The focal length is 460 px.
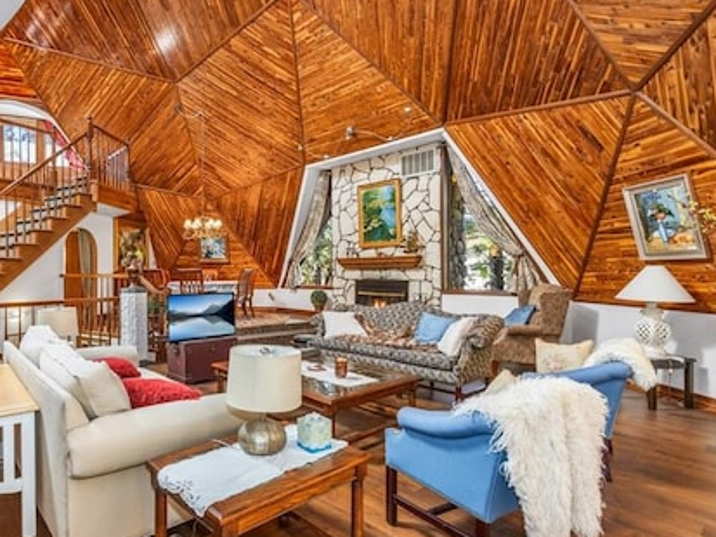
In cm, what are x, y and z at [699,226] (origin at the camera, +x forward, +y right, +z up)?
(484, 309, 37)

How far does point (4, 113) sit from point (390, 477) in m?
12.7

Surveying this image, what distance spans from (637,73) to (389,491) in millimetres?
4206

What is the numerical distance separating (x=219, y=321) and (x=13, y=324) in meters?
4.29

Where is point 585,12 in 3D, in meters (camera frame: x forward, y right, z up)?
(4.32, 1.84, 2.13)

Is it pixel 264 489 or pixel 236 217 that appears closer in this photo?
pixel 264 489

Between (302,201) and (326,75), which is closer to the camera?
(326,75)

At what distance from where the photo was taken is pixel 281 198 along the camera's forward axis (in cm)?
897

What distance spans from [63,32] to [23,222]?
294cm

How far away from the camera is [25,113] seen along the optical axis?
34.5 feet

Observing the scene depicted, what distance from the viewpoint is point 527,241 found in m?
6.44

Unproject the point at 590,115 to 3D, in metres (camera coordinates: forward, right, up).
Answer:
(5.04, 2.22, 1.49)

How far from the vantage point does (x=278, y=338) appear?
7253mm

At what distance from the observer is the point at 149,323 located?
637 centimetres

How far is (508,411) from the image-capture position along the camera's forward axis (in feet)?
6.38

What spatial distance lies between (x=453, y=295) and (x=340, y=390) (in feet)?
13.4

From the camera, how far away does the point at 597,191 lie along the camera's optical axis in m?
5.42

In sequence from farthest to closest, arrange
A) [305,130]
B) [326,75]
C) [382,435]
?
[305,130] > [326,75] > [382,435]

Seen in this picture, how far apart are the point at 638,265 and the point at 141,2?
6.80 m

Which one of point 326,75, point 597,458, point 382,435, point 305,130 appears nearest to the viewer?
point 597,458

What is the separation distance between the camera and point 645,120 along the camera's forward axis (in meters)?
4.76

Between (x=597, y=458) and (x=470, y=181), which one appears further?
(x=470, y=181)

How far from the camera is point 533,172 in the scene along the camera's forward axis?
5.81 metres
